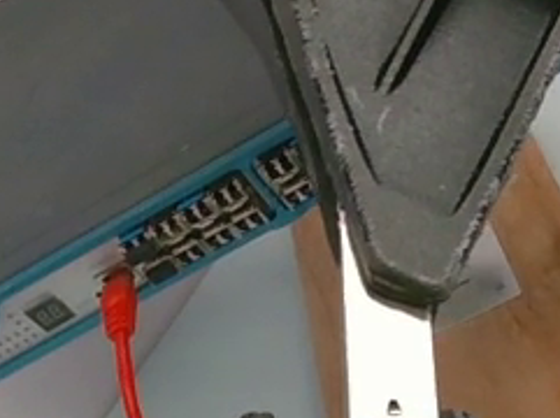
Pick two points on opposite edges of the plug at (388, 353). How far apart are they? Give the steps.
Real size ≈ 1.4 cm
Edges: (345, 355), (433, 352)
Size in the image = sqrt((433 - 345)^2 + (355 - 352)^2) = 88 px
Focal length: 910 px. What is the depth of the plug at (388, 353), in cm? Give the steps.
Distance from the camera = focal length * real size / size in the image = 910 * 1.4 / 88 = 14.5 cm
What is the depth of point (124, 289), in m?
0.372
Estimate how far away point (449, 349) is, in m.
0.630
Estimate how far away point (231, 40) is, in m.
0.401
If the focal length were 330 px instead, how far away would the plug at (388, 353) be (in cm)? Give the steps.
Distance from the camera = focal length * real size / size in the image = 330 * 1.4 / 88 = 5.2 cm
